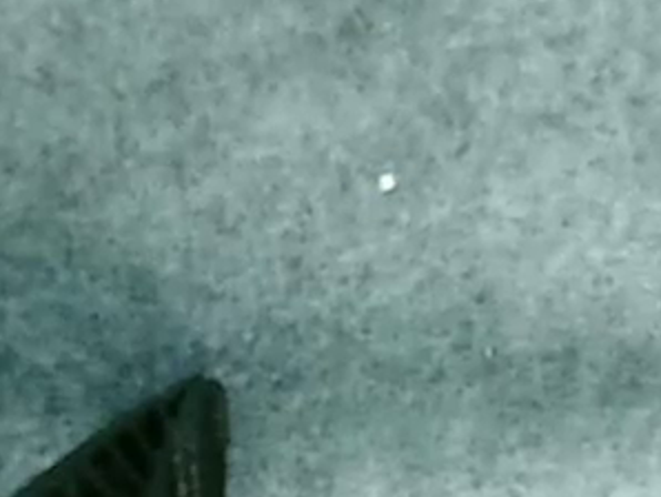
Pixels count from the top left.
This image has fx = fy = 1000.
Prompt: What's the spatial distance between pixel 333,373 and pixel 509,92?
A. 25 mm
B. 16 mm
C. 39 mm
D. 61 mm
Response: C

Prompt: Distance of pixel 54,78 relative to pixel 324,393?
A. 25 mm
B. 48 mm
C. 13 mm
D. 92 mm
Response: B

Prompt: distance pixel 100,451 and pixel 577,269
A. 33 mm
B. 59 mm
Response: B

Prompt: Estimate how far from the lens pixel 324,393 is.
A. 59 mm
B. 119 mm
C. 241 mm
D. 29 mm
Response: B

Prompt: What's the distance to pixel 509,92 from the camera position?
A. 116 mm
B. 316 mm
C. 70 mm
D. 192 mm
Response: A

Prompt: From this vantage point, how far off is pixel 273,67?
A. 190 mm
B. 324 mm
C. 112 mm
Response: C

